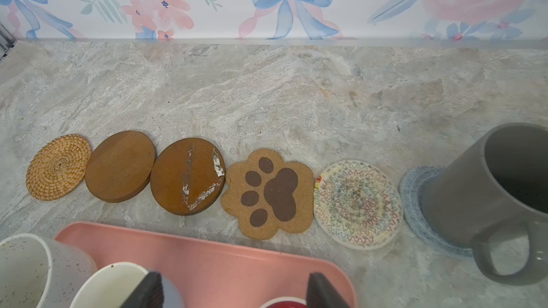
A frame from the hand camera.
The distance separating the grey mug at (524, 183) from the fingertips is 12.7 inches.
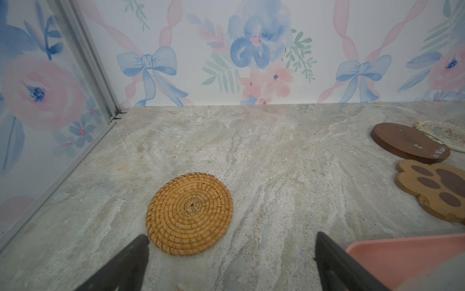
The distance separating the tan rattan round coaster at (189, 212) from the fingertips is 4.7 inches.
